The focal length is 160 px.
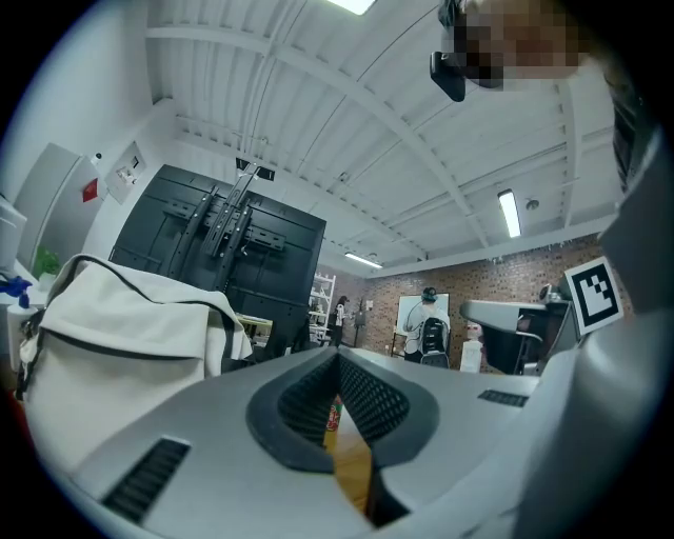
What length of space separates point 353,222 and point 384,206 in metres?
0.847

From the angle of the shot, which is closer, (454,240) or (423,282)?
(454,240)

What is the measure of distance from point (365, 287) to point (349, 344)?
77.08 inches

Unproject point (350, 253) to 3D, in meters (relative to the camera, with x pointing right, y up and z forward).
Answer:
(0.352, 0.329, 3.880)

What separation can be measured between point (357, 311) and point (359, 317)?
0.313m

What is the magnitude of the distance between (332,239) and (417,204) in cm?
241.9

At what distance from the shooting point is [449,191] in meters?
1.771

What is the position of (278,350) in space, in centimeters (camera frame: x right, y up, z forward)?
(-61.2, -89.6, 153.5)

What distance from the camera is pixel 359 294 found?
515.8 cm

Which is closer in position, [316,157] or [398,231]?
[316,157]

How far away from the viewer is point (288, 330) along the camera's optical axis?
1598 millimetres

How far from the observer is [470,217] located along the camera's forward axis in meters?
2.058

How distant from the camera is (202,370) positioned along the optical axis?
0.155 metres

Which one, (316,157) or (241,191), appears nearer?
(241,191)

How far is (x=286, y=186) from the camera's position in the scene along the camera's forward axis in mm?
2551

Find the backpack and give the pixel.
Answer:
(127, 338)

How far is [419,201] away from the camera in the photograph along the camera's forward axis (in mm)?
2323

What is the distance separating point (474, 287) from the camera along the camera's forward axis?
2706mm
